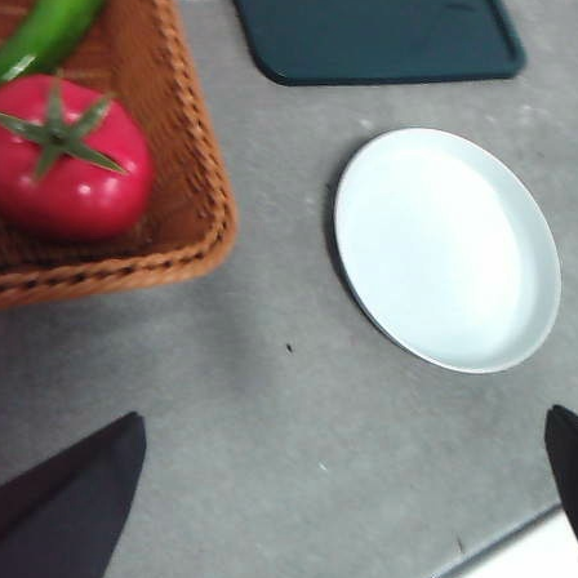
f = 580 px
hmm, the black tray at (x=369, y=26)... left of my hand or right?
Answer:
Right
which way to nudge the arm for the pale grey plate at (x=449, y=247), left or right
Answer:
Right
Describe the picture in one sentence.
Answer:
A gripper's dark fingers frame a grey surface with a pale round plate on the right, a brown basket of vegetables at the top left, and a dark flat object with rounded corners at the top.
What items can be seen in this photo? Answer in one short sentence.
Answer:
There is a basket holding a tomato and a long green vegetable, a pale round plate, a dark tray-like object, and the gripper's dark fingers.
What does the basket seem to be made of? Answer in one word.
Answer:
Wicker
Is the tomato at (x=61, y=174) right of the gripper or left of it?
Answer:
Left
